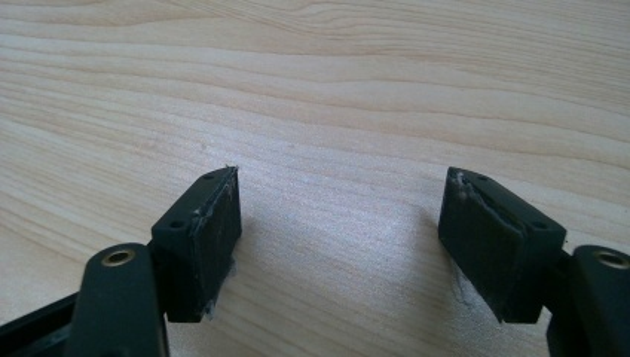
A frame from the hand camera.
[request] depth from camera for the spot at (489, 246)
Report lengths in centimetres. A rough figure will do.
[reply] 7
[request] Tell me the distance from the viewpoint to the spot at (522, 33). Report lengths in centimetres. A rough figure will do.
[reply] 15
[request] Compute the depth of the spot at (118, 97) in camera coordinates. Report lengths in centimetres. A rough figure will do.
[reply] 13
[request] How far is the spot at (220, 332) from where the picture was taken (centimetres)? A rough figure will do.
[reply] 9
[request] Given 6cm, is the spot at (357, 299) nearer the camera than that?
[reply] No
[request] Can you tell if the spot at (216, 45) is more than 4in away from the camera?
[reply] Yes
